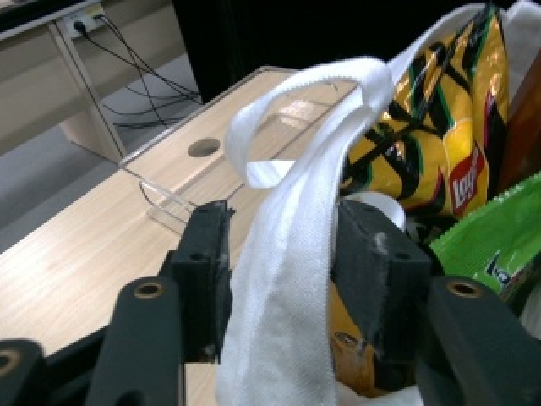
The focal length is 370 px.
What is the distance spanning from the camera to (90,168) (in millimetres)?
1772

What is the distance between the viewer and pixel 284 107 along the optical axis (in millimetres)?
585

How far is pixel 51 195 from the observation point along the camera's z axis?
1.646 m

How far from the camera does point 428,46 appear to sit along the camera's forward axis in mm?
232

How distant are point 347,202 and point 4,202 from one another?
6.585ft

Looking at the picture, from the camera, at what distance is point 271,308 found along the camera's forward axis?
102 millimetres

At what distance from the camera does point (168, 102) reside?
2151 millimetres

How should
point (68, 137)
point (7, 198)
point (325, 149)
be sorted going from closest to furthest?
1. point (325, 149)
2. point (7, 198)
3. point (68, 137)

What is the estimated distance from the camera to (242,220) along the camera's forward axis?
405 millimetres

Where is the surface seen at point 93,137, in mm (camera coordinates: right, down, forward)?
(-858, -316, 1742)

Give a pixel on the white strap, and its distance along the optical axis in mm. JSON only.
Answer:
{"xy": [293, 210], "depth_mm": 110}

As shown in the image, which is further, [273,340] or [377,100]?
[377,100]

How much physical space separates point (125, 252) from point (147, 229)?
38mm

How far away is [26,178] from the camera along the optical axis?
5.867ft

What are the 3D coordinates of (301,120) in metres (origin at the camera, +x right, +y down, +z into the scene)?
(0.045, -0.121, 0.545)

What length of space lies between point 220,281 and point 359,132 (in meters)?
0.073

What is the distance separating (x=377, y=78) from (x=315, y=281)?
0.074m

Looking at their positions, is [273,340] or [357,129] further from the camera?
[357,129]
